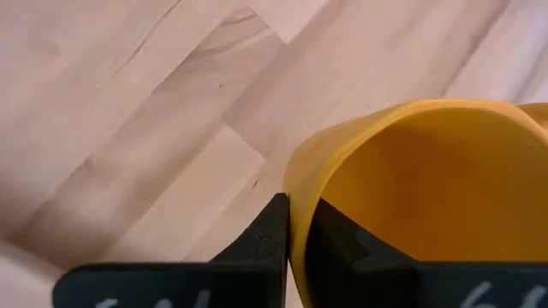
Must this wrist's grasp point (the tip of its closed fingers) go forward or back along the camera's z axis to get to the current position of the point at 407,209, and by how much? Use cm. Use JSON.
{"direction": "forward", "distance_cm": 3.8}

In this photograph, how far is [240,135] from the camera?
0.209 meters

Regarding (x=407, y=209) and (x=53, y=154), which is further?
(x=53, y=154)

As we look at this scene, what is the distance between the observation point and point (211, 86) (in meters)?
0.201

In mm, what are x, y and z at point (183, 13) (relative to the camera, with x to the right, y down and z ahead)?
(-62, -101, 194)

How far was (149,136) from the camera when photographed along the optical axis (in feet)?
0.621

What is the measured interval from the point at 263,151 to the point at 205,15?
0.350ft

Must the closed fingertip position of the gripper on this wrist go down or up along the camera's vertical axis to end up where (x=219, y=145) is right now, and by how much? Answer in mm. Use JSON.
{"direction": "up", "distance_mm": 27}

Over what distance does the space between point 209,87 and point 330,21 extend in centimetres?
11.5

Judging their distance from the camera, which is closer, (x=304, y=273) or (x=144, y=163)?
(x=304, y=273)

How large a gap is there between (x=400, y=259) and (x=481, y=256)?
86mm

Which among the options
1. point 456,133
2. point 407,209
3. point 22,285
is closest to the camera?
point 456,133

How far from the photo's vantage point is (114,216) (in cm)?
18.4

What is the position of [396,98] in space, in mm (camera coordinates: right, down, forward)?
(113, -53, 251)

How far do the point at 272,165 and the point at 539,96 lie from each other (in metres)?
0.324

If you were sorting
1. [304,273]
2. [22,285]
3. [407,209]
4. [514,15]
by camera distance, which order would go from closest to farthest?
[304,273], [407,209], [22,285], [514,15]

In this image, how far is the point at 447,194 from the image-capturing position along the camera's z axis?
132 mm

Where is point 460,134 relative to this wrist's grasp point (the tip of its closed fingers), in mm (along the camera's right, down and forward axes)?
(67, -28, 5)

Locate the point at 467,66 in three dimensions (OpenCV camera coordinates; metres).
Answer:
(0.196, -0.091, 0.276)

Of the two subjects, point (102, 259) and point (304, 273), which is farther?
point (102, 259)

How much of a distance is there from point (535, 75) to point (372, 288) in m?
0.394

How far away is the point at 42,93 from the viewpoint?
0.170 metres

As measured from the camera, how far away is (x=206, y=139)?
0.660 feet

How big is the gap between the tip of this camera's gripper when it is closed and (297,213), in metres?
0.026

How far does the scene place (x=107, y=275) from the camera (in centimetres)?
3.5

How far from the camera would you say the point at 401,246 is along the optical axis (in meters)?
0.142

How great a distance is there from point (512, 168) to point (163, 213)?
0.633 ft
